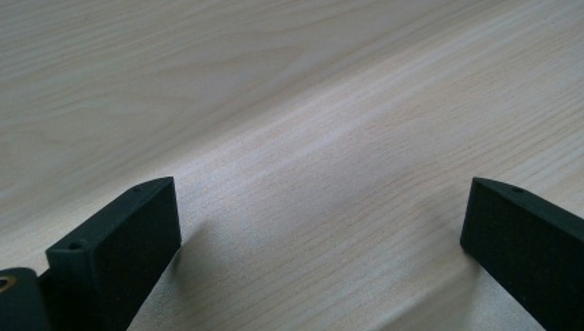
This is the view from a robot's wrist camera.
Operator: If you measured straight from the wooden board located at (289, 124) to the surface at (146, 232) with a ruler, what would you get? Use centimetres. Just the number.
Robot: 9.6
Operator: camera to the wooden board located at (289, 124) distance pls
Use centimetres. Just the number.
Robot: 16.0
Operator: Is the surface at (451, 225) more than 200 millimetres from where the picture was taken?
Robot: No.
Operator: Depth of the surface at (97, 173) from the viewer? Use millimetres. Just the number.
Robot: 150
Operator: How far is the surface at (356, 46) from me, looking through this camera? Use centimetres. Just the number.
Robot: 18.7
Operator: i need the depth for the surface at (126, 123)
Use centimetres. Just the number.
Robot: 16.4
